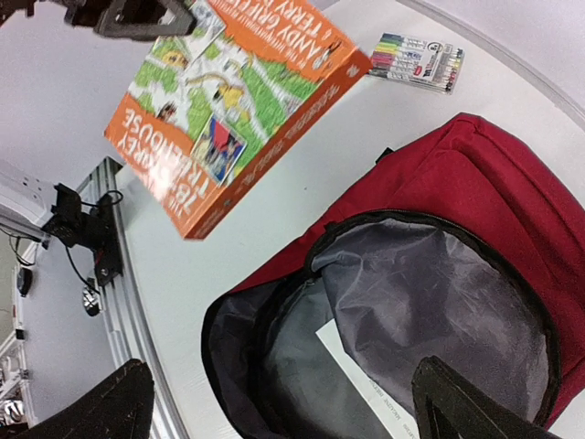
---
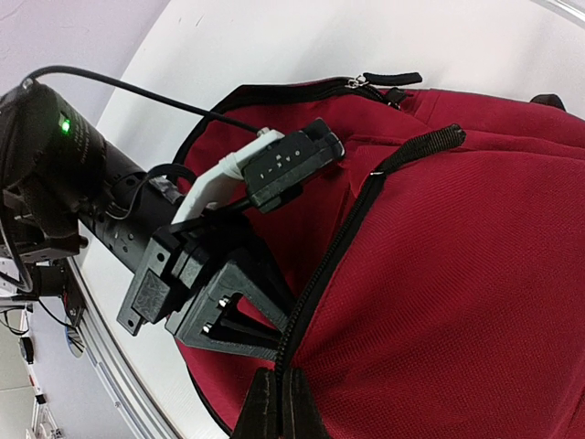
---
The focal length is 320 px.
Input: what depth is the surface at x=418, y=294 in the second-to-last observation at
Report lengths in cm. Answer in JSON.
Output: {"value_cm": 23.5}
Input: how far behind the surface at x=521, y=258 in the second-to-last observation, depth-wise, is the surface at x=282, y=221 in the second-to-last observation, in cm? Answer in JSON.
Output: {"value_cm": 21.5}
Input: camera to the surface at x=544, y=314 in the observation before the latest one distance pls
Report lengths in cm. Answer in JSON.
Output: {"value_cm": 18.3}
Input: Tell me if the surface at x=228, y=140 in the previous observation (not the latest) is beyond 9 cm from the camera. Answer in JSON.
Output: {"value": true}
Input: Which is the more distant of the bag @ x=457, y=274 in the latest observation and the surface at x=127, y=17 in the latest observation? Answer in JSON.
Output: {"value": "surface at x=127, y=17 in the latest observation"}
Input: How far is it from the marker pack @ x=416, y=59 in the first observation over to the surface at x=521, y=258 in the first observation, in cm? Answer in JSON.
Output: {"value_cm": 34.9}
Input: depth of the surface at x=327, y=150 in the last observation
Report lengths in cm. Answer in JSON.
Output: {"value_cm": 14.8}
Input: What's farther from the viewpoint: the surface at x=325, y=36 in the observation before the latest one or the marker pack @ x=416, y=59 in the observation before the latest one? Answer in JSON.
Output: {"value": "marker pack @ x=416, y=59 in the observation before the latest one"}
